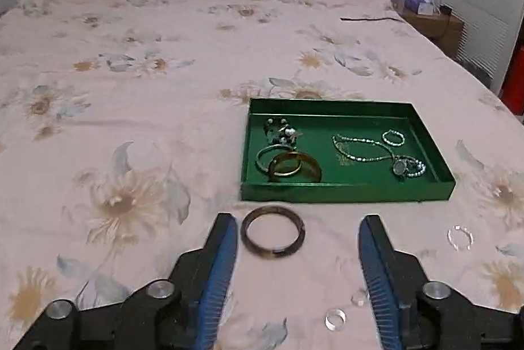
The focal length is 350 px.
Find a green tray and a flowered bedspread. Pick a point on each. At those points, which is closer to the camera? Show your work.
Green tray: at (316, 121), depth ≈ 61.7 cm
Flowered bedspread: at (69, 150), depth ≈ 48.6 cm
Depths: 48.6 < 61.7
Closer: flowered bedspread
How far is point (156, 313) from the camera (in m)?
0.07
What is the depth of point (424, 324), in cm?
6.9
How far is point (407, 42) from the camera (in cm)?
102.6
